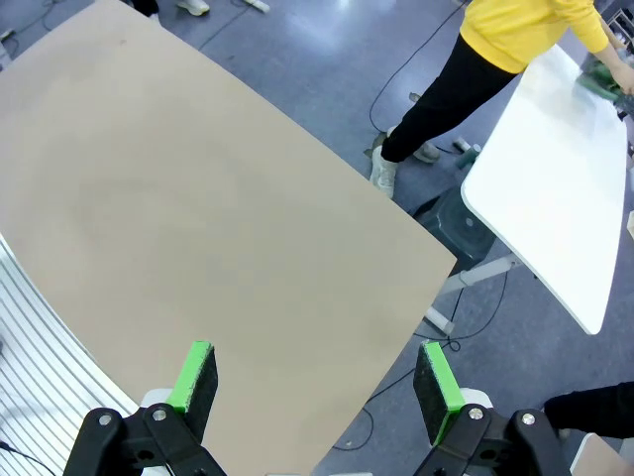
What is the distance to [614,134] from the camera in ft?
3.60

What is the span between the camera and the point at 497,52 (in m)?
0.94

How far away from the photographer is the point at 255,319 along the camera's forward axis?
59.2cm

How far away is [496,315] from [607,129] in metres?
1.09

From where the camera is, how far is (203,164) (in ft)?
2.14

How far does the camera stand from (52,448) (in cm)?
53.0

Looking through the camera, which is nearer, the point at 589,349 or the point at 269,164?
the point at 269,164

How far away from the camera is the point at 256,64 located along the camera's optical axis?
183.8 centimetres

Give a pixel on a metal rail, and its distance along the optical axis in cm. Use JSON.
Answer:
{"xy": [41, 337], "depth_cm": 59.9}

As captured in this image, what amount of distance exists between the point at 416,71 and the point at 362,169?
3.049 feet

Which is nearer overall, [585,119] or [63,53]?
[63,53]

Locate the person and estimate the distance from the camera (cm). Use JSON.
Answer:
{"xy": [515, 41], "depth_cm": 87.2}

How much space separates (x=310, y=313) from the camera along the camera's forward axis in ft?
2.02

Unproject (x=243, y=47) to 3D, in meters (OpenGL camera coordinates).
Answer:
(-0.447, 1.168, -1.865)

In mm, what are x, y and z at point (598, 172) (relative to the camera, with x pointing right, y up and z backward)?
(985, 258, -969)

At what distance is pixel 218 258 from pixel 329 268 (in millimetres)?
199

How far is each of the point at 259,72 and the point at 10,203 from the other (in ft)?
5.21

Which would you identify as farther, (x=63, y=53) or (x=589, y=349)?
(x=589, y=349)

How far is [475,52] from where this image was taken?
98.8cm
